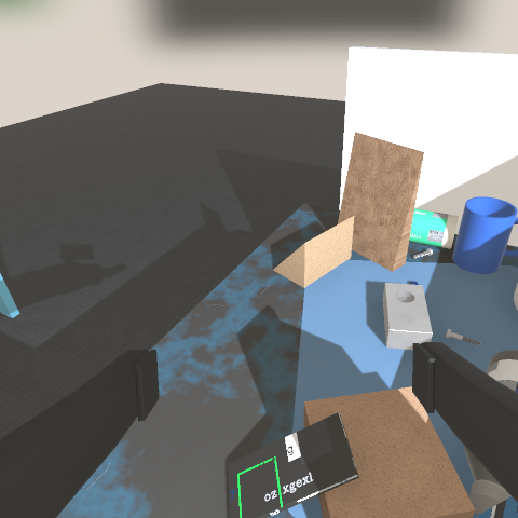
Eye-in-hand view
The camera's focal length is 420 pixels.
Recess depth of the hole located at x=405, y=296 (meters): 0.01 m
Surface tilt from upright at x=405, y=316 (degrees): 90 deg
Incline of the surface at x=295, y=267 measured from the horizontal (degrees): 90 deg
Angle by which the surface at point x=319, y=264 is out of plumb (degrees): 0 deg
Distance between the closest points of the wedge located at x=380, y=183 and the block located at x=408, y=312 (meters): 0.07 m
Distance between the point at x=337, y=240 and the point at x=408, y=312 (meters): 0.16 m
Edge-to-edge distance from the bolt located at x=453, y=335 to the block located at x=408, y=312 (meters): 0.02 m
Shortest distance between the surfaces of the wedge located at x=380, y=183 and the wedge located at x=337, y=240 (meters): 0.02 m
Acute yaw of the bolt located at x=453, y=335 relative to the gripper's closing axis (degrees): 31 deg
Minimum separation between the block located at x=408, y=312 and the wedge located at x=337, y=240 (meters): 0.10 m
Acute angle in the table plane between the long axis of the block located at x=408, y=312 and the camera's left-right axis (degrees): 79 deg
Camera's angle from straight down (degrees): 57 deg
